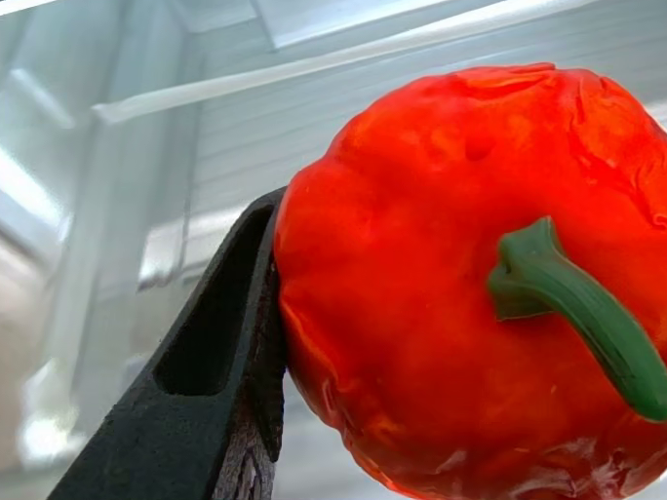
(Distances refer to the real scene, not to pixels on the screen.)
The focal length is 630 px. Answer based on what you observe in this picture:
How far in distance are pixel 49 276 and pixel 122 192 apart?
8.2cm

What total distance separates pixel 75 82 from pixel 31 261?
0.140 meters

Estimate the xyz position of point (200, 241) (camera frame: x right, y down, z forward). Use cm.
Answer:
(-8.9, -0.7, 45.7)

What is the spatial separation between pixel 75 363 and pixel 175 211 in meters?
0.139

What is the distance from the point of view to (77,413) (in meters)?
0.348

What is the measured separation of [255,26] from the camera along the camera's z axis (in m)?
0.550

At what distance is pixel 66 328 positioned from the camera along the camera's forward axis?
0.385m

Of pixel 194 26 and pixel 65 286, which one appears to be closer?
pixel 65 286

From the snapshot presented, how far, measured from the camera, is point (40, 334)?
376 millimetres

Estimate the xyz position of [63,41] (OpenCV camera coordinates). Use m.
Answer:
(-0.180, -0.143, 0.462)

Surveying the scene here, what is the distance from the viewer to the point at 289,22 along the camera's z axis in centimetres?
52.5

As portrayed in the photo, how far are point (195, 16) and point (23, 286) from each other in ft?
0.932

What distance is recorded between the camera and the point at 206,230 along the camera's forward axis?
0.461 meters

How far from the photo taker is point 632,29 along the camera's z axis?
41.8 cm

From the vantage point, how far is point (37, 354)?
369 mm

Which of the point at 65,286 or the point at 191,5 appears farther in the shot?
the point at 191,5

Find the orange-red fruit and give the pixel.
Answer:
(500, 294)
